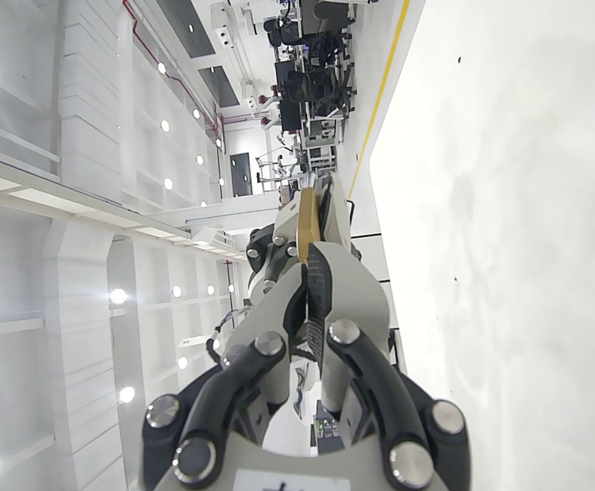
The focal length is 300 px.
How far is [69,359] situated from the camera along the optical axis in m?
3.058

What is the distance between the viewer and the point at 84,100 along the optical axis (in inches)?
142.34

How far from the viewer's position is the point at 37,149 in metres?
3.258

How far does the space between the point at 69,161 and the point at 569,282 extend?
4.555 m

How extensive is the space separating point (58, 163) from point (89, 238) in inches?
39.25

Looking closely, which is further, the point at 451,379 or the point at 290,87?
the point at 290,87

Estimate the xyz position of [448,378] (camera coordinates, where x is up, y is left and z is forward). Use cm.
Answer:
(-18.2, -21.1, 39.2)

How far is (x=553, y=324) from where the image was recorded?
0.191 metres

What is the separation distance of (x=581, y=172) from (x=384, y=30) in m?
3.084

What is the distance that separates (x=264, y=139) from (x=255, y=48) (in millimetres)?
1780

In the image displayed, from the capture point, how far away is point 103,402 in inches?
132.87

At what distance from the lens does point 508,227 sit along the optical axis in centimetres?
22.8

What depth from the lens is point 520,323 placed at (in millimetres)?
227

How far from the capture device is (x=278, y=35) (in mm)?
3962

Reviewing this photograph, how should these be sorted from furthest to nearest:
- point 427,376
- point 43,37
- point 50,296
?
point 43,37
point 50,296
point 427,376

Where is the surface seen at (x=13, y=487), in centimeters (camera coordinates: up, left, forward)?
(-228.3, 269.9, 230.2)

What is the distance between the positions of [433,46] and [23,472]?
4290 millimetres

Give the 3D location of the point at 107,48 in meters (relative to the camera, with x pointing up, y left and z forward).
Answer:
(2.861, 2.733, 4.087)

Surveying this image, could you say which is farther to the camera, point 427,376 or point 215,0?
point 215,0

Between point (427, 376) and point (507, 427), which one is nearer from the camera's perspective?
point (507, 427)

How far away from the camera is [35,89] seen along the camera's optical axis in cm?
344.0

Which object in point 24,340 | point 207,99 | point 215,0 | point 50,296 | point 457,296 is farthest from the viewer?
point 207,99

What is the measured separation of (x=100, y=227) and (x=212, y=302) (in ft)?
9.950
